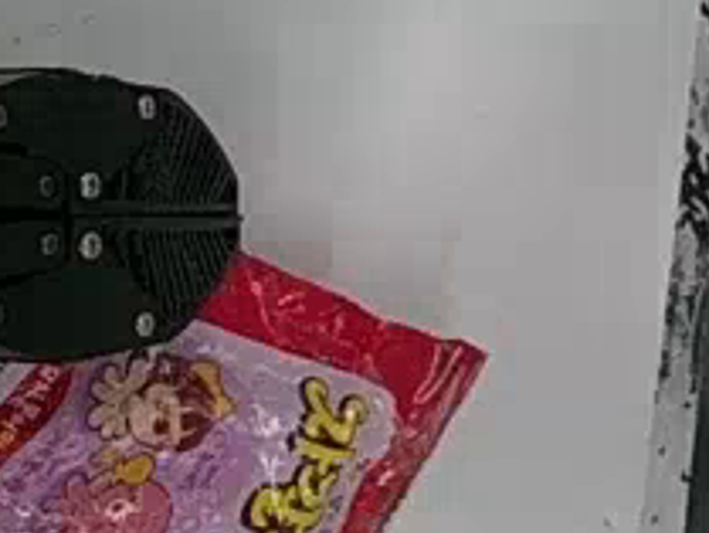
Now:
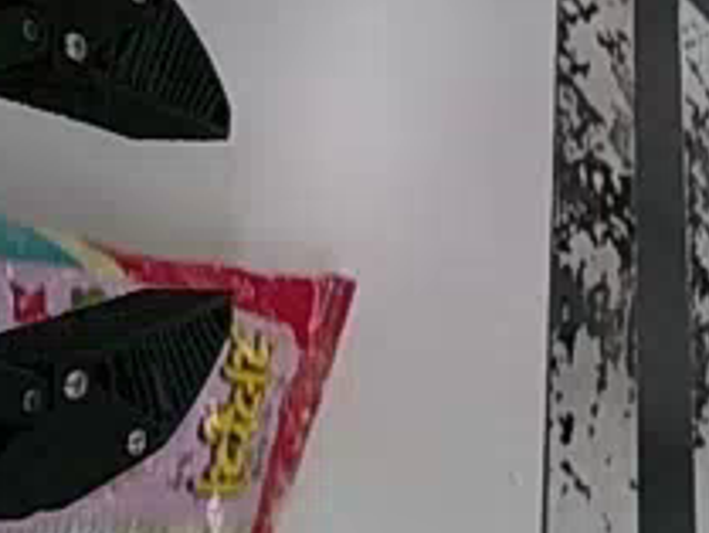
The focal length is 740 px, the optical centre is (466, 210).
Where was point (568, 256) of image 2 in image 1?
hidden
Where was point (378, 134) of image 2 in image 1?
[498, 115]
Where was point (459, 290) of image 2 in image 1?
[571, 306]
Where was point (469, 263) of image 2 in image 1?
[585, 274]
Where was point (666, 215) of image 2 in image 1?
out of view
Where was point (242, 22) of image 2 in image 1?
out of view
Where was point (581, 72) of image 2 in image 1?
hidden
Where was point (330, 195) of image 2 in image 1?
[438, 187]
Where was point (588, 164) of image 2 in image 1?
hidden
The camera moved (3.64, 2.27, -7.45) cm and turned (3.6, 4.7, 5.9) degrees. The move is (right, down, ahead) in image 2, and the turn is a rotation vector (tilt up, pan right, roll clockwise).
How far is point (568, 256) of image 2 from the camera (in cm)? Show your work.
In image 1: hidden, so can't triangulate
Depth by eye ≈ 189.5 cm
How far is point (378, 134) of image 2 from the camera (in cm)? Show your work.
In image 1: (498, 115)
Lens distortion: small
With the camera's turn undone = (498, 115) rotated by (-3.6, -4.7, -5.9) degrees = (430, 162)
Shift in x = 430 - 378 = 52 px
Pixels from centre = 430 - 466 = -36 px
Depth = (focal length * move right - pixels from centre * move ahead) / shift = (740 * 3.64 - (-36) * (-7.45)) / 52 = (2693.6 - 268.2) / 52 = 2425.4 / 52 = 46.6 cm
